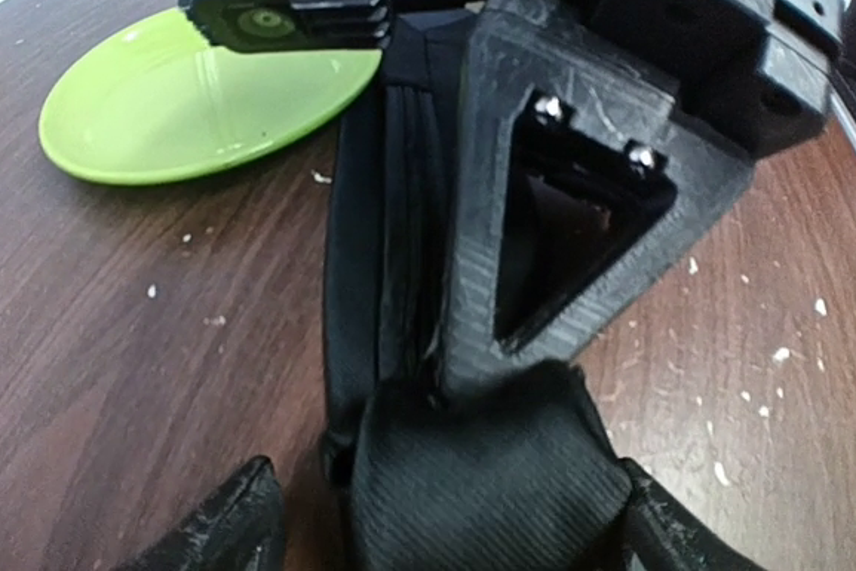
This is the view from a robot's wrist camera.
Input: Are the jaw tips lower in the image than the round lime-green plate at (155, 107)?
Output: Yes.
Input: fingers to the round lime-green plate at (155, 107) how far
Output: 7.4 inches.
